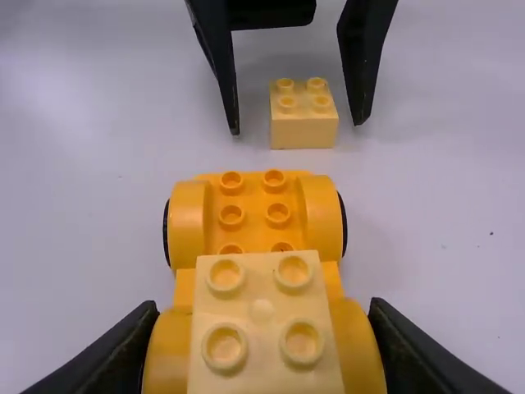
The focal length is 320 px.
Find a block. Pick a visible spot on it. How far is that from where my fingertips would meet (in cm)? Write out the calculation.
Where the fingertips would meet: at (265, 318), depth: about 9.5 cm
Block: at (305, 118), depth: about 15.3 cm
Ahead = object depth - fingertip depth = 15.3 - 9.5 = 5.8 cm
Right of the fingertips: about 1.9 cm
Down from the fingertips: about -7.4 cm
Distance = sqrt(ahead^2 + right^2 + down^2) = sqrt(5.8^2 + 1.9^2 + (-7.4)^2) = 9.6 cm
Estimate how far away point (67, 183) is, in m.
0.155
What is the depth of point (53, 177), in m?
0.158
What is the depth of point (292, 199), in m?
0.117
